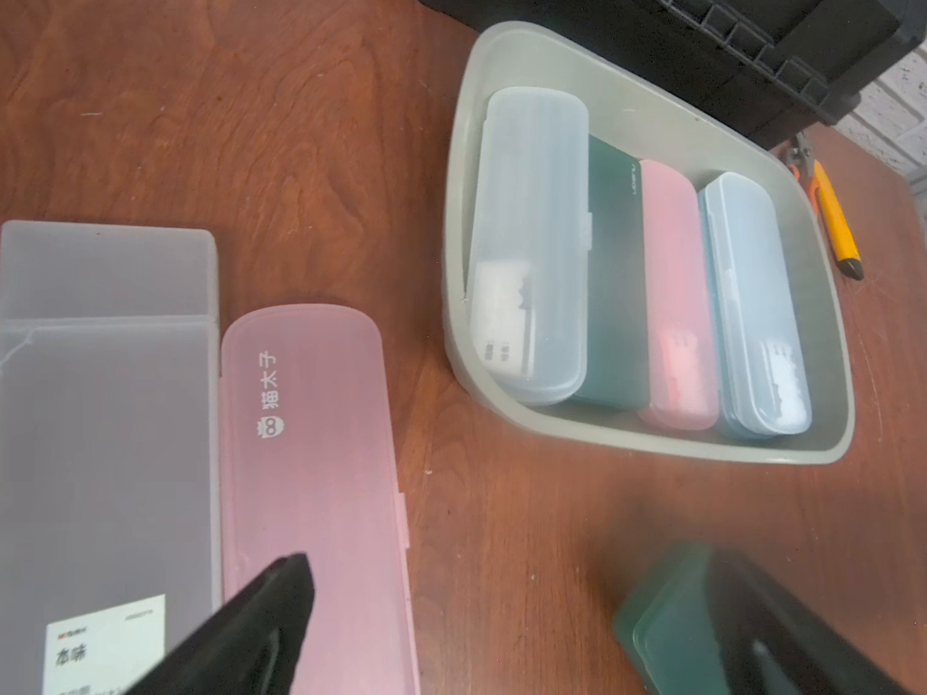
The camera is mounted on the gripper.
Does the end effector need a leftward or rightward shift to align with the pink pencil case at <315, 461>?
left
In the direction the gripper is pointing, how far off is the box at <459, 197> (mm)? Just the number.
166
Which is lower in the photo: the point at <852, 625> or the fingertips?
the point at <852, 625>
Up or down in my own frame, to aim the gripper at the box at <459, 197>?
up
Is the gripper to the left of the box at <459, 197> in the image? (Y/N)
N
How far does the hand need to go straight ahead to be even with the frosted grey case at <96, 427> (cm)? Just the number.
7.1
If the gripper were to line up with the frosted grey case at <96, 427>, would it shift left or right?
left
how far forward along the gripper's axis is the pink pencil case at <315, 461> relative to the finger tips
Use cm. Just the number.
9.2
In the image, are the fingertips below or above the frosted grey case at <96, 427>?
below
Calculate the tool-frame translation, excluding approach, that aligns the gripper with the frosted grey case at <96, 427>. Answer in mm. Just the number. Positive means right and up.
[-164, -21]
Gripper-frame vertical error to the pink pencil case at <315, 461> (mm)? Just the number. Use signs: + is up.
-58
